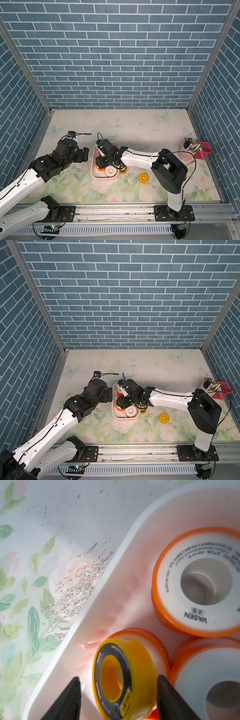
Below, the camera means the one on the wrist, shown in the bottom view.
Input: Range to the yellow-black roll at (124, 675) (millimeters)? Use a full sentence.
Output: The yellow-black roll at (124, 675) appears at a camera distance of 82 mm.
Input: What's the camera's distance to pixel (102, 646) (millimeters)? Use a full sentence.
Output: The camera is separated from pixel (102, 646) by 98 mm.
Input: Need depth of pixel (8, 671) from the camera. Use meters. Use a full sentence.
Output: Measured from the camera, pixel (8, 671) is 0.202 m away.
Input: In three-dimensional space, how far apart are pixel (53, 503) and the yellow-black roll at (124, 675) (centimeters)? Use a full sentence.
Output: The real-world distance between pixel (53, 503) and the yellow-black roll at (124, 675) is approximately 25.7 cm.
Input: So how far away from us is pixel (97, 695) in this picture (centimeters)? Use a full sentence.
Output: Along the camera's viewing axis, pixel (97, 695) is 9.5 cm out.
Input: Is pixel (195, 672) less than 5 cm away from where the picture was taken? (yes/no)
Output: no
